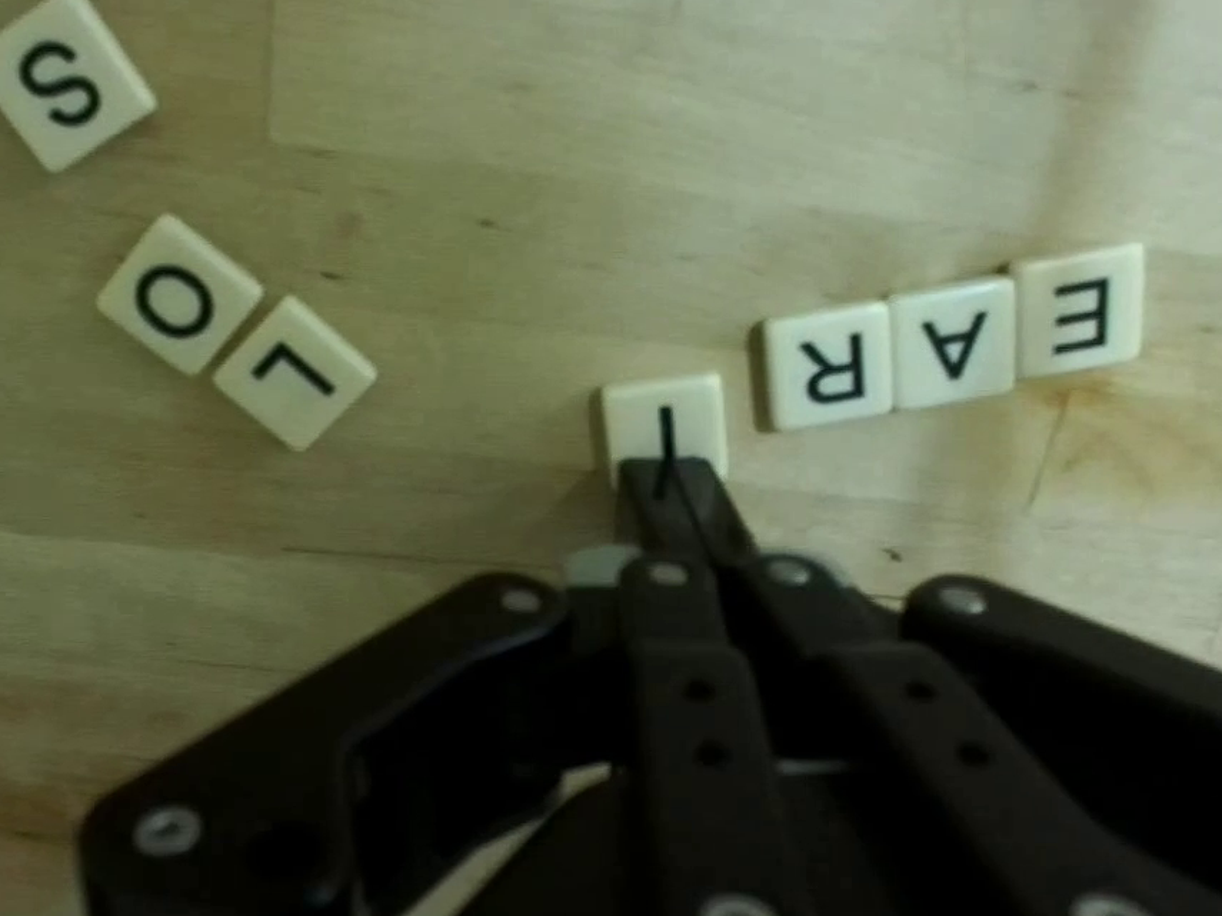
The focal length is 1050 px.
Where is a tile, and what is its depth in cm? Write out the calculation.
Position in the image: (53, 67)
Edge pixels: (8, 117), (118, 43)
Apparent size = √((118 − 8)² + (117 − 43)²) = 133 px
Actual size ≈ 1.9 cm
Distance = focal length × actual size ÷ apparent size = 1050 × 1.9 ÷ 133 = 15.0 cm
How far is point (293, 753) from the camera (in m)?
0.094
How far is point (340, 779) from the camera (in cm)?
9.2
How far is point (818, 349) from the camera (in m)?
0.162
